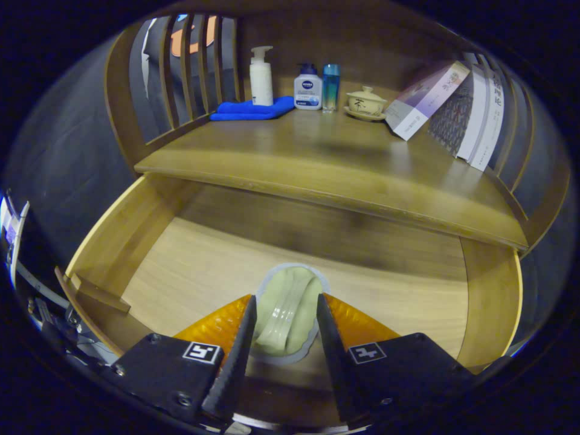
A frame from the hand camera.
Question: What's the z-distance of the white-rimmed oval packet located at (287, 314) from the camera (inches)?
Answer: 6 inches

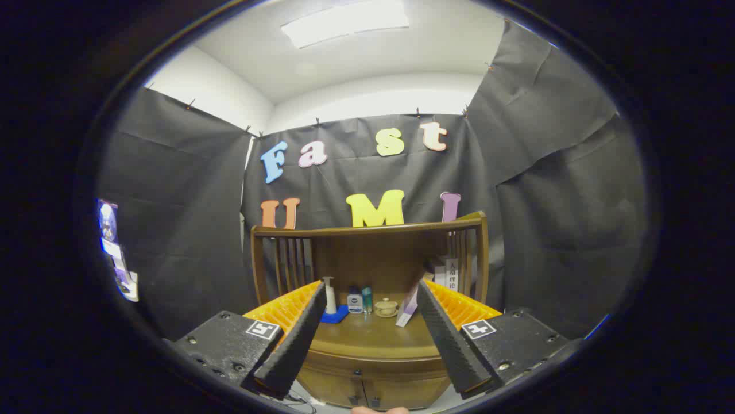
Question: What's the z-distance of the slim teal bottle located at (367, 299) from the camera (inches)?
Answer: 26 inches

